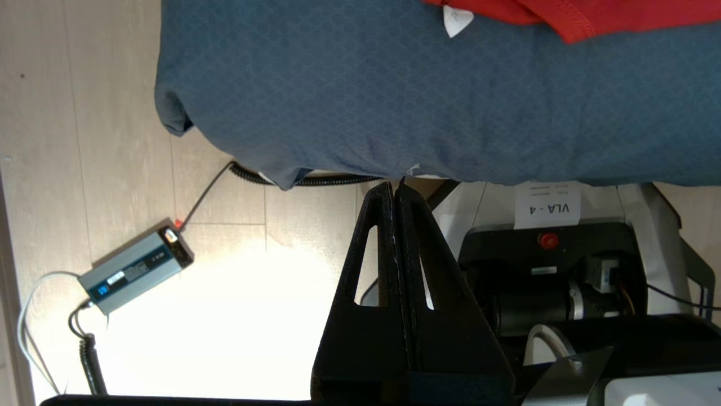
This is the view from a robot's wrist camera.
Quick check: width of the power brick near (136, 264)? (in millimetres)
123
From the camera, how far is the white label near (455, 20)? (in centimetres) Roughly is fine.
20
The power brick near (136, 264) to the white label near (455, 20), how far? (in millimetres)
881
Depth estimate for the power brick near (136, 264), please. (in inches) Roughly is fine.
33
